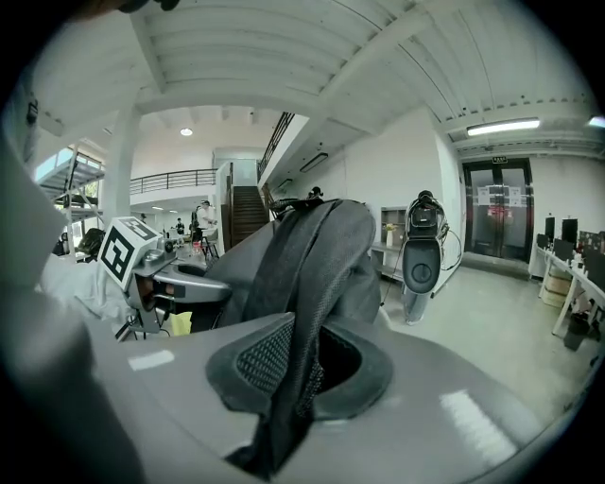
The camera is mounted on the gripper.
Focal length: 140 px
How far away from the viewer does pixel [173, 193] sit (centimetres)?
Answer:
Depth: 521.8 centimetres.
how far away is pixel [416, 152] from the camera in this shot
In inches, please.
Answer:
It's roughly 60.9 inches from the lens.
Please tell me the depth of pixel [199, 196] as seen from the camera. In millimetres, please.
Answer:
Around 5740 millimetres.
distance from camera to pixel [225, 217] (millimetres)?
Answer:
Estimated at 2873 millimetres.
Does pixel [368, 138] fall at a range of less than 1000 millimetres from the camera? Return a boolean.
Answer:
false
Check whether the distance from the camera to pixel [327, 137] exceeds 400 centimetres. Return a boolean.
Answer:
false
